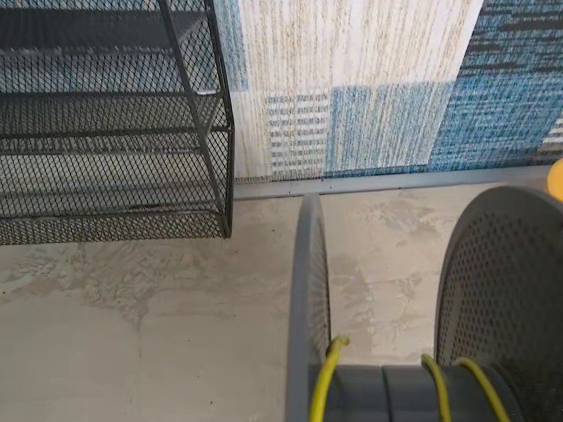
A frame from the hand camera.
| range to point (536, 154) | 0.476 m |
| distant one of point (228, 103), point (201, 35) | point (228, 103) |
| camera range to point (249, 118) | 0.419 m |
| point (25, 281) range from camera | 0.402 m |
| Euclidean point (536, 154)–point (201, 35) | 0.426 m |
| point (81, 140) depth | 0.398 m |
